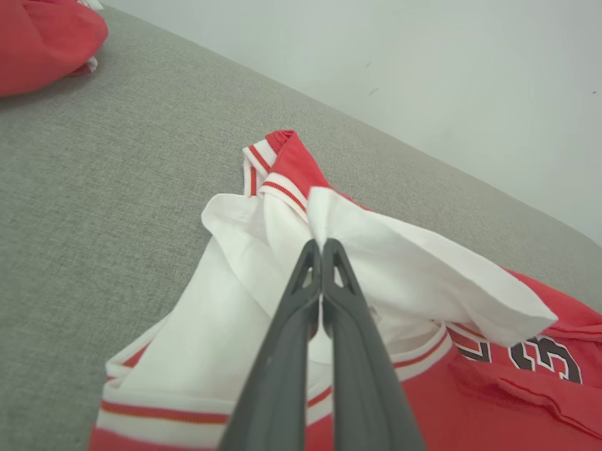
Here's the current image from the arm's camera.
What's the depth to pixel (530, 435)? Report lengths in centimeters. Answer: ~16.3 centimeters
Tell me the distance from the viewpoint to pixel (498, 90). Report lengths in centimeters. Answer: ~52.9 centimeters
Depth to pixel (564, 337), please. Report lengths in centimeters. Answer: ~23.3 centimeters
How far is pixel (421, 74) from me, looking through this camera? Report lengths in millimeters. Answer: ~521 millimeters
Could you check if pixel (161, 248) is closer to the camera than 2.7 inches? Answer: no
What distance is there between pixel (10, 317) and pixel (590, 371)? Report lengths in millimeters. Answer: ~362 millimeters
